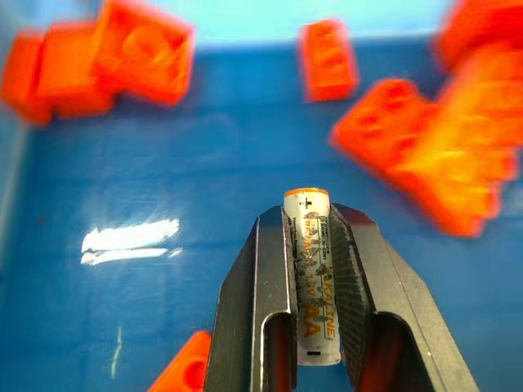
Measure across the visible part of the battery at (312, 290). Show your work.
Physical size: about 4.9 cm
Opposite edges: (306, 188), (318, 365)
Apparent size = sqrt((318 - 306)^2 + (365 - 188)^2) = 177 px
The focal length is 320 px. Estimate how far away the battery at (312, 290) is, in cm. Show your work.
Depth = focal length * physical size / apparent size = 320 * 4.9 / 177 = 8.9 cm
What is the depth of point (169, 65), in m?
0.124
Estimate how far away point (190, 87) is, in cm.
13.9
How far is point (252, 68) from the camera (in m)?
0.142
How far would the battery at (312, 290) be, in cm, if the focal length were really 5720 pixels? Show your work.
Depth = focal length * physical size / apparent size = 5720 * 4.9 / 177 = 158.4 cm
